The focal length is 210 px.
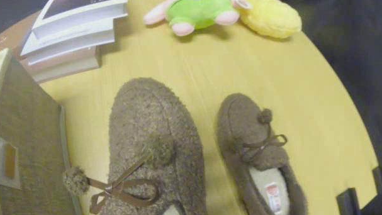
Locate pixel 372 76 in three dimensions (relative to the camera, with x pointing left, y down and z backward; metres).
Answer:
(-0.798, -0.246, -0.664)

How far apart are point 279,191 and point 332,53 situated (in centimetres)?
101.2

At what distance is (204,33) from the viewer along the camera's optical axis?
0.448 m

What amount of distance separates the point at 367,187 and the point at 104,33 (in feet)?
2.003

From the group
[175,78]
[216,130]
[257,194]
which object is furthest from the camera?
[175,78]

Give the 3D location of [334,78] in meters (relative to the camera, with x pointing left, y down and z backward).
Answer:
(-0.387, -0.120, -0.471)

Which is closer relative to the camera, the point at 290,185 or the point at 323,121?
the point at 290,185

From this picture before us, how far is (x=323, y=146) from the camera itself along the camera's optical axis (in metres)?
0.327

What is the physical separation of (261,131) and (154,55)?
0.256 m

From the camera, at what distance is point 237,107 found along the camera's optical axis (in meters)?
0.265

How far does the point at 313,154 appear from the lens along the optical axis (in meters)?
0.312

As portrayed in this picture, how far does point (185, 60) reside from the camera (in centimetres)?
38.5

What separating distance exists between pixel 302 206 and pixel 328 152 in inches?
7.52

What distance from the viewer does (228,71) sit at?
1.279ft

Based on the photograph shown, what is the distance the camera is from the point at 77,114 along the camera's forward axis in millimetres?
288

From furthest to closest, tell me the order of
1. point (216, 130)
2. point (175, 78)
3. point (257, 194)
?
point (175, 78) → point (216, 130) → point (257, 194)

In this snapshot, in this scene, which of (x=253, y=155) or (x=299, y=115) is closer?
(x=253, y=155)

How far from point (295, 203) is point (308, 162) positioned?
13.1cm

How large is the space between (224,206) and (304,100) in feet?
0.983

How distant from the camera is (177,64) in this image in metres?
0.376

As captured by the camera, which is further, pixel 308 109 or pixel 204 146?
pixel 308 109

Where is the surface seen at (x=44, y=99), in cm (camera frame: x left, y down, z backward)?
(19.0, -2.7, -22.3)

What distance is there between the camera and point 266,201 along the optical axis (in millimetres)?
199
